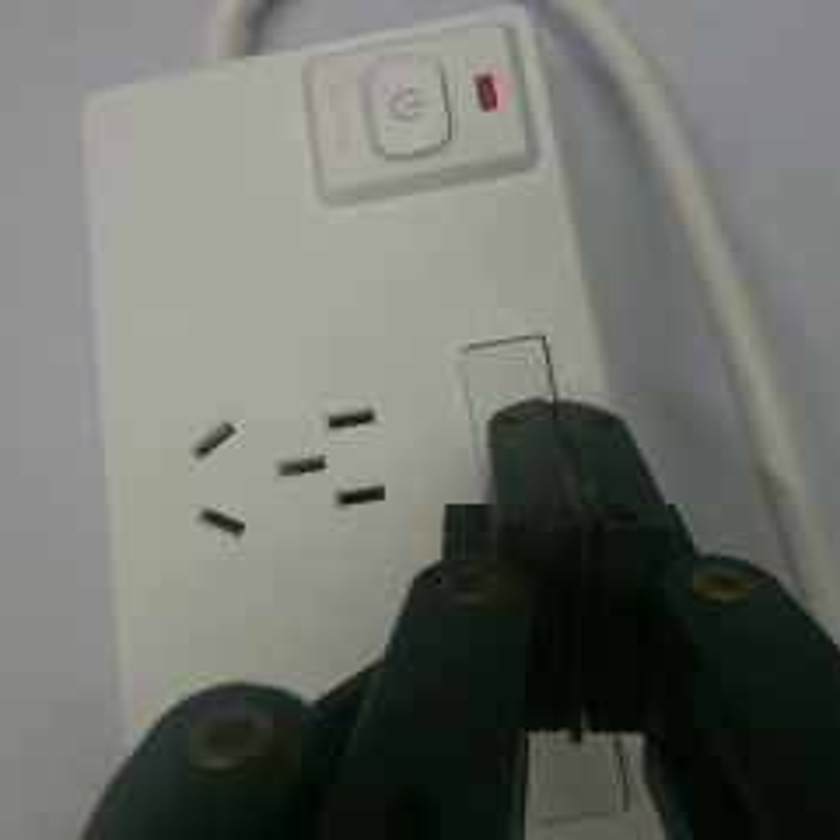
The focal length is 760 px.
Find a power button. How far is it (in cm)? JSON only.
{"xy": [393, 110], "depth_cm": 12.9}
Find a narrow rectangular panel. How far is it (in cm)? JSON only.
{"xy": [505, 376], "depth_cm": 12.2}
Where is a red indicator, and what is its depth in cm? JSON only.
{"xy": [491, 92], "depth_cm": 12.9}
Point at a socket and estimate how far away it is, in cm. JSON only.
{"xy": [288, 467], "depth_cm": 12.3}
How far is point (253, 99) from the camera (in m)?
0.14
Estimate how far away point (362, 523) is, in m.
0.12
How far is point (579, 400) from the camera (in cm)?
12.1
